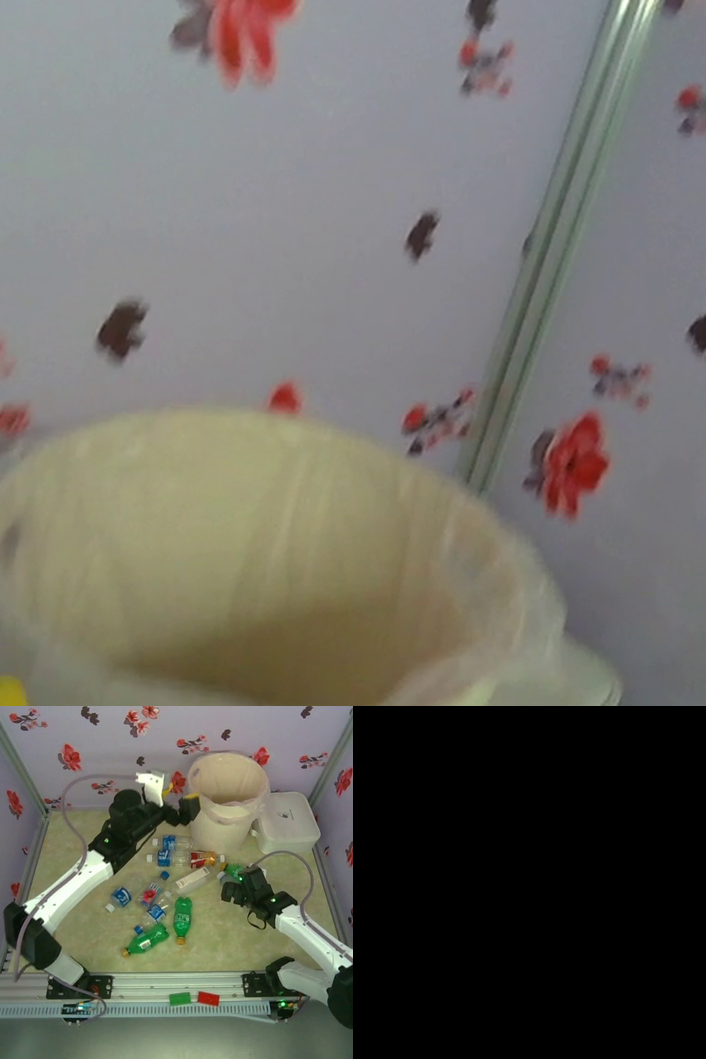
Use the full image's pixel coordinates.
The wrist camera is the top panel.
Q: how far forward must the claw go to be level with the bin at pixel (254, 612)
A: I'd say 32.8 cm.
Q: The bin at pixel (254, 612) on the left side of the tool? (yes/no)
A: yes
